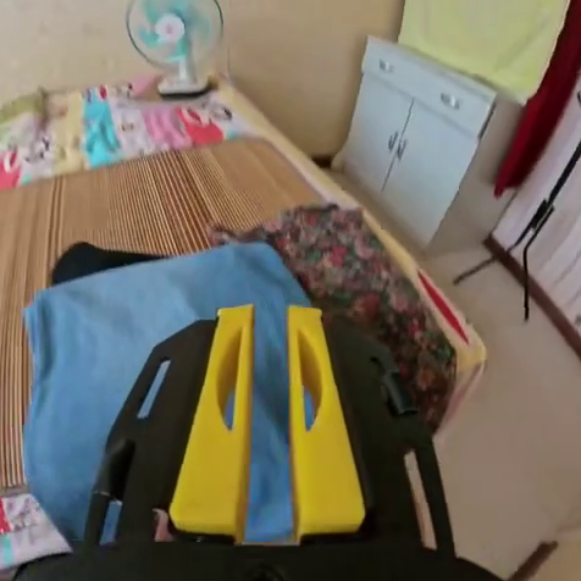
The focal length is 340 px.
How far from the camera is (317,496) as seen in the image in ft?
0.199

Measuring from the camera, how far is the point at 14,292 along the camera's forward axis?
1.901 ft

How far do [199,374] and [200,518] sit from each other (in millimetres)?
40

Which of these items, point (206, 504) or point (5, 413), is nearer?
point (206, 504)

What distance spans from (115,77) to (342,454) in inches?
70.54

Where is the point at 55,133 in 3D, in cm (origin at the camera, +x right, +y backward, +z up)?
(-82.3, -98.5, 58.0)

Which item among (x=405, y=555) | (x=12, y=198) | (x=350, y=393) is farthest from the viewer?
(x=12, y=198)

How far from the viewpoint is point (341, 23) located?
52.14 inches

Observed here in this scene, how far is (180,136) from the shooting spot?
1000mm

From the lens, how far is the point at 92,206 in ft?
2.493

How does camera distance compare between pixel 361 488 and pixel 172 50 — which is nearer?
pixel 361 488

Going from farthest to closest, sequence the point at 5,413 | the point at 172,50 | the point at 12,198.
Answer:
the point at 172,50
the point at 12,198
the point at 5,413

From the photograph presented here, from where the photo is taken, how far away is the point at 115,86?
4.137ft

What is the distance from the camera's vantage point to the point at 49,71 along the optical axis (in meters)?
1.127

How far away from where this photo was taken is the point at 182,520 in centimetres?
5.4

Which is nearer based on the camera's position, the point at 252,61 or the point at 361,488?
the point at 361,488

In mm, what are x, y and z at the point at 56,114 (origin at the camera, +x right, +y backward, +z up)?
(-907, -1075, 723)

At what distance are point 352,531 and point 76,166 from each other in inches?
44.07

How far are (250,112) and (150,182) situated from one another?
1.641 ft

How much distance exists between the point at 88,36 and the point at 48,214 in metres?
1.014

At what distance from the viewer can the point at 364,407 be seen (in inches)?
3.20

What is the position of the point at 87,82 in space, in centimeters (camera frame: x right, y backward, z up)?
(-90.4, -124.9, 97.6)
